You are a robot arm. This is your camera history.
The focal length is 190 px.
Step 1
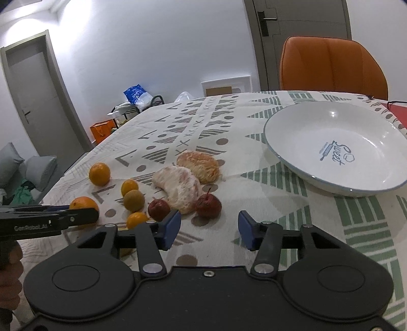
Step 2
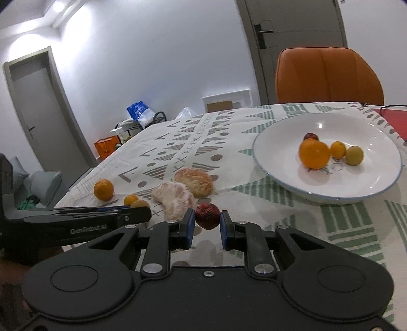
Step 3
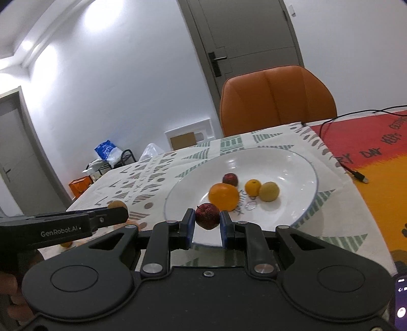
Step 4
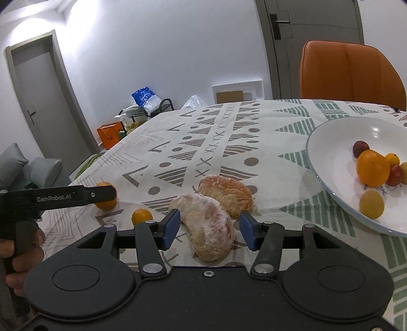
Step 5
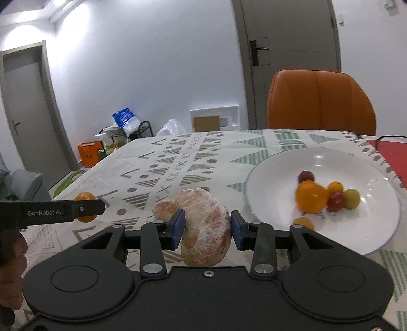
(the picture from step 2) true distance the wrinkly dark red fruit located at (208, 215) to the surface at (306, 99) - 2 ft
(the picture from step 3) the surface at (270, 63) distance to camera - 5 ft
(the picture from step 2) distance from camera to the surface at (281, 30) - 4 ft
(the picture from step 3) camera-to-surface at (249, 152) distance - 1 ft
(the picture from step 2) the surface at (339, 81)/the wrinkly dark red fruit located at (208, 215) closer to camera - The wrinkly dark red fruit located at (208, 215)
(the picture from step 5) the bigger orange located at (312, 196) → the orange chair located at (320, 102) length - 2 ft
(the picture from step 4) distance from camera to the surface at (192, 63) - 5 ft
